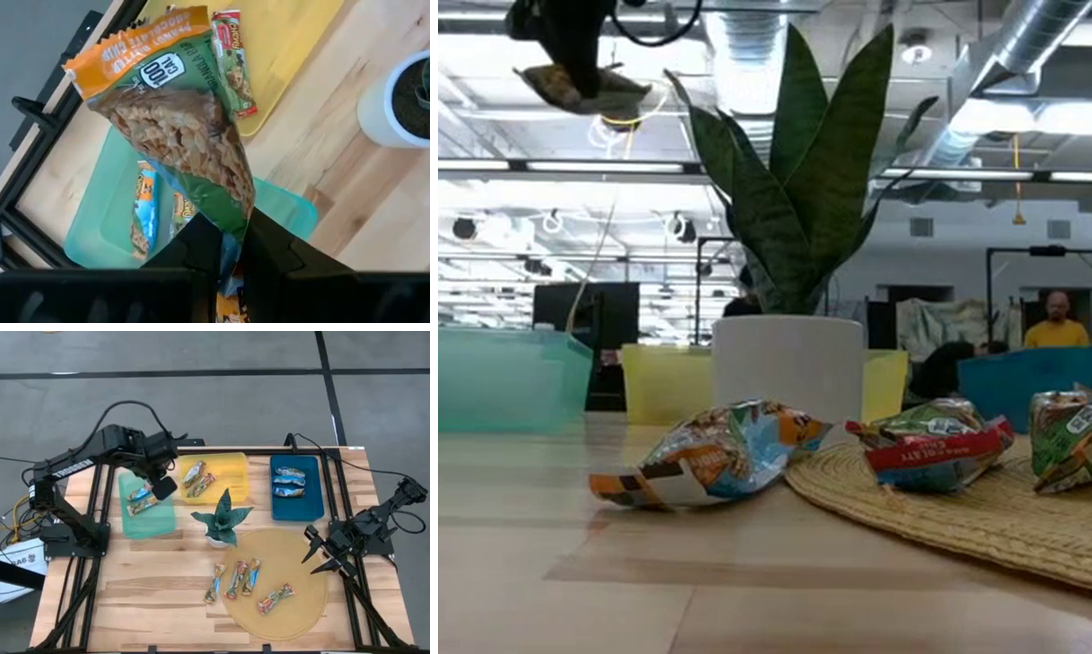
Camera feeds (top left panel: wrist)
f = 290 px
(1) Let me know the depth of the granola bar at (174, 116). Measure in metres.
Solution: It's 0.075 m away.
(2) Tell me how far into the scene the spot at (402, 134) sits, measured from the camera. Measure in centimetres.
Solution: Close to 29.6 cm.
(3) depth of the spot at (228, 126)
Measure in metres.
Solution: I'd say 0.079 m.
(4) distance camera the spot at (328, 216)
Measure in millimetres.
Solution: It's roughly 377 mm from the lens.
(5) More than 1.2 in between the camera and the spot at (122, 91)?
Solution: yep
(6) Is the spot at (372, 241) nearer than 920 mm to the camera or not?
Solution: yep
